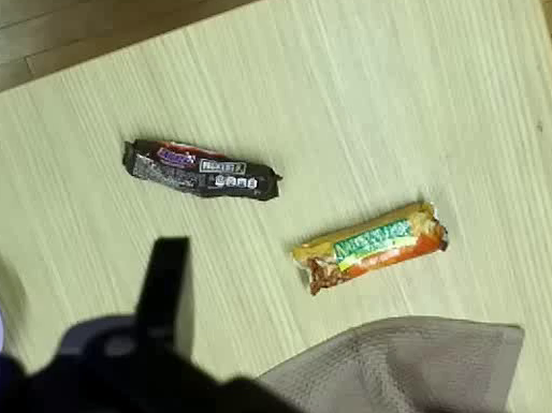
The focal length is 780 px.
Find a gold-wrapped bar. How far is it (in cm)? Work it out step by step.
Location: (372, 248)
Edges: (300, 269), (440, 221)
Span in pixels = sqrt((440 - 300)**2 + (269 - 221)**2) = 148 px
True span ~ 12.3 cm
Depth = focal length * true span / span in pixels = 780 * 12.3 / 148 = 64.8 cm
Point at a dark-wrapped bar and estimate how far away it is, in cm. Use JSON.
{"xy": [202, 168], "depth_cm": 62.7}
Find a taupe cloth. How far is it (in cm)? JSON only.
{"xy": [406, 367], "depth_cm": 68.8}
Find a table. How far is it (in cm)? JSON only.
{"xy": [401, 44], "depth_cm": 63.9}
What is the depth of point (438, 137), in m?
0.658
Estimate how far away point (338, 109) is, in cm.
64.8
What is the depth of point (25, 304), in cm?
66.8
